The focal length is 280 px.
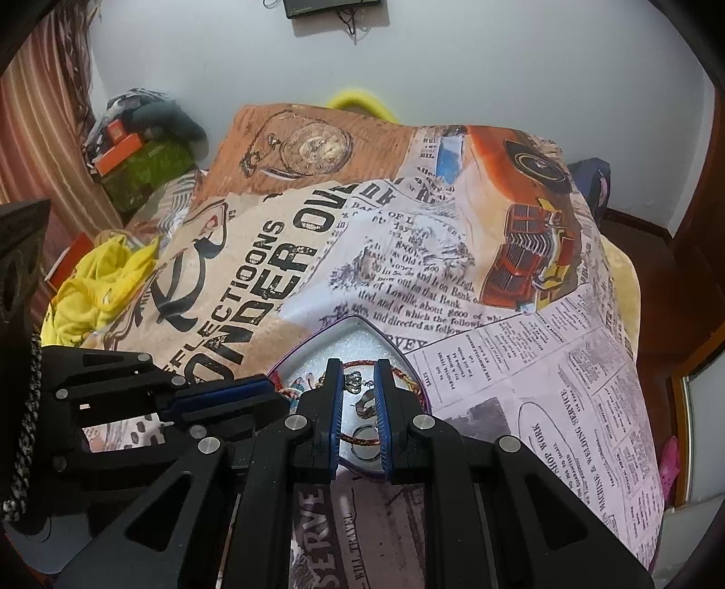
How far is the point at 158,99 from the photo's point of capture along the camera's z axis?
37.37 inches

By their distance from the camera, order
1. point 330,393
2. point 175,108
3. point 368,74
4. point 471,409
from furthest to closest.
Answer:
point 175,108 → point 368,74 → point 471,409 → point 330,393

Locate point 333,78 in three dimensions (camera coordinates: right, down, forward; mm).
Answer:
(-88, -986, 958)

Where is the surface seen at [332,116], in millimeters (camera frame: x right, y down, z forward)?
(-47, -420, 542)

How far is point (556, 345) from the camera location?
16.8 cm

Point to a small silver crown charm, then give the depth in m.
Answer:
(355, 379), 0.164 m

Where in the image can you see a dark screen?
(330, 6)

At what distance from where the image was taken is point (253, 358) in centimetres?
19.2

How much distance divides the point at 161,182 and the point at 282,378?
62.47 inches

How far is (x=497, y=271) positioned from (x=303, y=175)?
346mm

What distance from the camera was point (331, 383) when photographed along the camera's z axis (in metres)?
0.101

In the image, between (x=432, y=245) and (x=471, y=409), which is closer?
(x=471, y=409)

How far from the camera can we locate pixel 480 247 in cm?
24.5

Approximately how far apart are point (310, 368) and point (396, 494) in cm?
9.3

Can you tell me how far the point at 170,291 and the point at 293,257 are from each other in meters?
0.132

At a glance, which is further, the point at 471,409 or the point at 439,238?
the point at 439,238

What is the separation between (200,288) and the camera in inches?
9.63

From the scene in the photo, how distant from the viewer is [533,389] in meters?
0.149

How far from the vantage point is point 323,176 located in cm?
40.8
